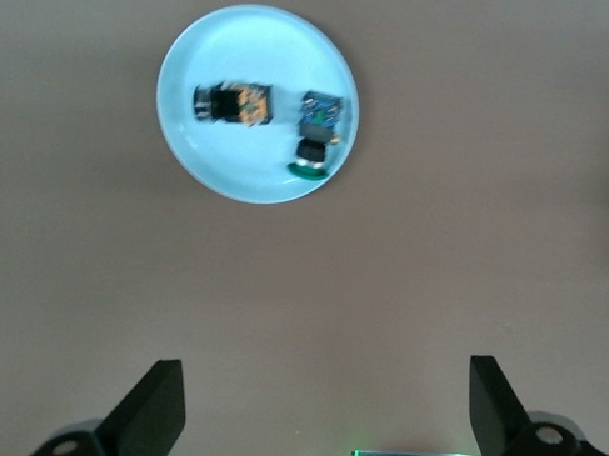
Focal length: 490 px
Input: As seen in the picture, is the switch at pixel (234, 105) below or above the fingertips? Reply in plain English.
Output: In the picture, the switch at pixel (234, 105) is above the fingertips.
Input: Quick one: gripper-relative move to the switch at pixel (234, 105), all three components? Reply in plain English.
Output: The move is 4.0 inches left, 4.3 inches up and 10.9 inches forward.
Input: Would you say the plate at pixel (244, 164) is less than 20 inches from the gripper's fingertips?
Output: Yes.
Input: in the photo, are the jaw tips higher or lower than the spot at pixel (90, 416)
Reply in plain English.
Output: In the photo, the jaw tips appear higher than the spot at pixel (90, 416).
